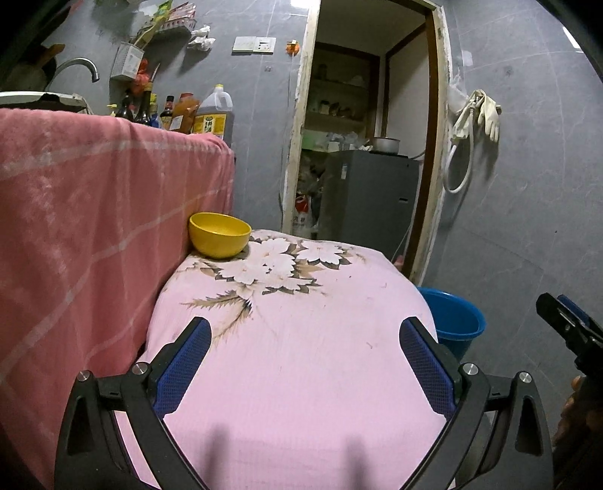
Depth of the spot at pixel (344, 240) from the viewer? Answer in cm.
About 140.1cm.
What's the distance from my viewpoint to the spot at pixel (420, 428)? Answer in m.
About 0.161m.
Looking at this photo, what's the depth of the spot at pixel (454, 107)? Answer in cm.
About 75.3cm.
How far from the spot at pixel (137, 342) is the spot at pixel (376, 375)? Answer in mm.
About 313mm.
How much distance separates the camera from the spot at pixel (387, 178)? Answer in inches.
About 51.1in.
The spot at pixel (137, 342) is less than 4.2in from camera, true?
No.
